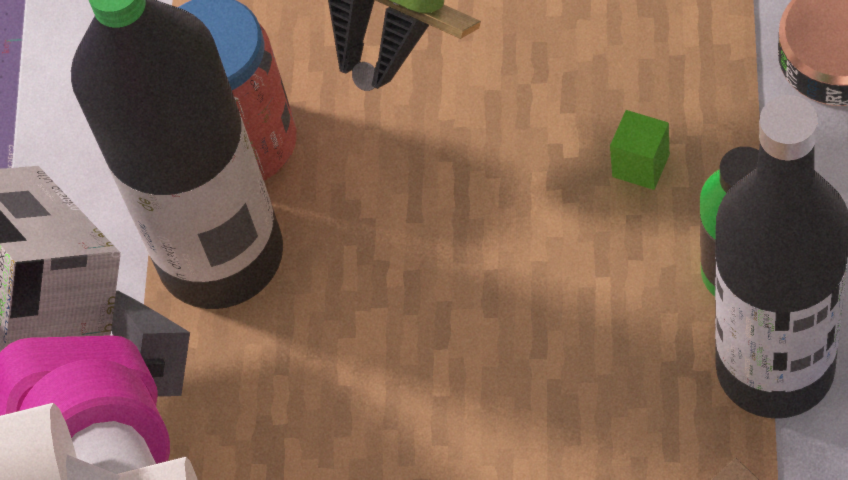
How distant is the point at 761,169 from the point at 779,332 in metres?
0.14

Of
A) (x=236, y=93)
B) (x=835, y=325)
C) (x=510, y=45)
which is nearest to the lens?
(x=835, y=325)

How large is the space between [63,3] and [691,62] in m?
0.46

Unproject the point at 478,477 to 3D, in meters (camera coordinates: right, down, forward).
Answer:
(0.035, 0.151, 1.443)

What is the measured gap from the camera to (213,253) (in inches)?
57.33

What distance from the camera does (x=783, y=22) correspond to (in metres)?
1.54

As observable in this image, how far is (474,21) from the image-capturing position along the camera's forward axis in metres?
1.43

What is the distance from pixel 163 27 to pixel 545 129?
13.85 inches

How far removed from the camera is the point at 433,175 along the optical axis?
5.091ft

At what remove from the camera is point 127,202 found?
4.675 feet

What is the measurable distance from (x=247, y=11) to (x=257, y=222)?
0.14 meters

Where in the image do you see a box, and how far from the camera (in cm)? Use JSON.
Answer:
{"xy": [51, 263], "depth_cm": 131.5}

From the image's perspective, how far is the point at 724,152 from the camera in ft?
5.04

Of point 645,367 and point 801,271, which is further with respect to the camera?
point 645,367

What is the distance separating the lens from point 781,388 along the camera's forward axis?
1399mm

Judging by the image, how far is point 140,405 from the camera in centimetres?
120.1

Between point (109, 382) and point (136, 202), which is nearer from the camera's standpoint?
point (109, 382)

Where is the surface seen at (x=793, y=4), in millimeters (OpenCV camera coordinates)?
(251, -160, 1547)
